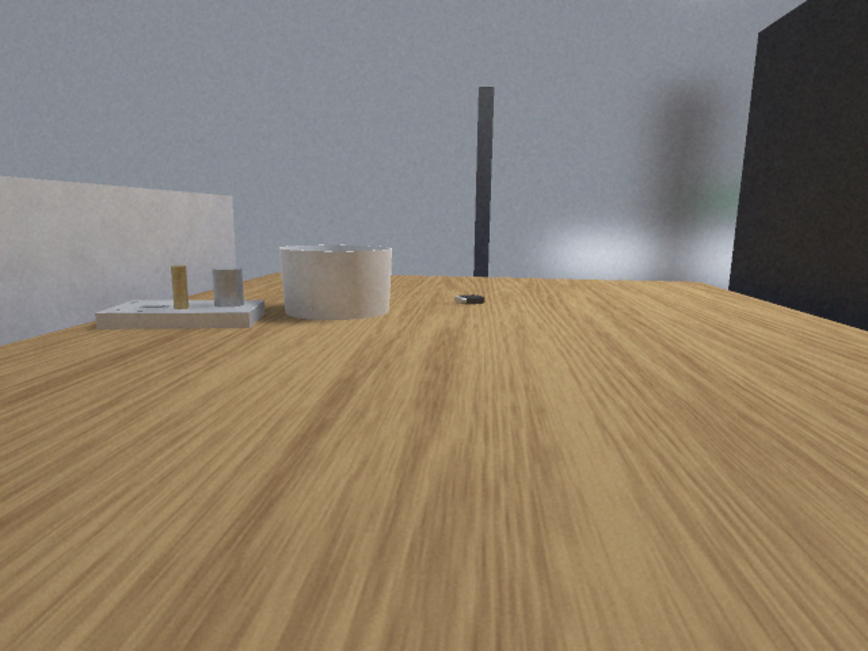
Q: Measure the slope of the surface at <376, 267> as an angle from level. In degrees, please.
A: 88
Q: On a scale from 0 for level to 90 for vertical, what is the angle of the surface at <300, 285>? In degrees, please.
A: 87
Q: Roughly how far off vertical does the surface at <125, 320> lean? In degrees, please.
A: 2
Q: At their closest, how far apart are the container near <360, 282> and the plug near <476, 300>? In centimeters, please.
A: 10.6
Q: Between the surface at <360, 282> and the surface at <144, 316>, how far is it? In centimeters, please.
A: 23.0
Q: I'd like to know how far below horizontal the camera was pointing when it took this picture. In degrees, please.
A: 11
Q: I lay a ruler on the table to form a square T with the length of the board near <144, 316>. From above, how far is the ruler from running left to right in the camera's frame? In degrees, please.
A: 83
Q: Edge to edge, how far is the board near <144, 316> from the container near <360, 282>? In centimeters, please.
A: 2.3
